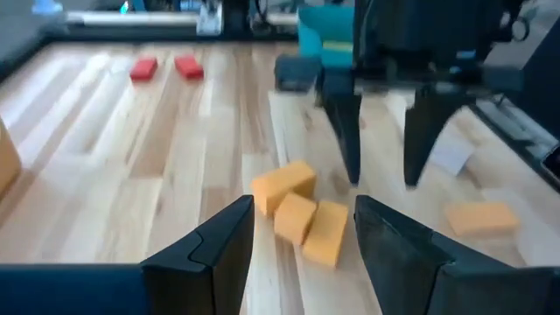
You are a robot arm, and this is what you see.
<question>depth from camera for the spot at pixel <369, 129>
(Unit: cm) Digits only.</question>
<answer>39.5</answer>
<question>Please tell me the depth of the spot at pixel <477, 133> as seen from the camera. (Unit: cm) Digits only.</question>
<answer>39.9</answer>
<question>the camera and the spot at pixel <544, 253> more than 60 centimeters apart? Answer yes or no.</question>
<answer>no</answer>
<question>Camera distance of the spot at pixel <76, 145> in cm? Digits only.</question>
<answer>34.3</answer>
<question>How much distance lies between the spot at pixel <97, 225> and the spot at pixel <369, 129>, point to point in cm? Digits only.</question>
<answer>34.0</answer>
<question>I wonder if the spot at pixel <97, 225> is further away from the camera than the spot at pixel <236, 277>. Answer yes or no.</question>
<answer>yes</answer>
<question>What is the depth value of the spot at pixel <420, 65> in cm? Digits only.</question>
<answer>20.9</answer>
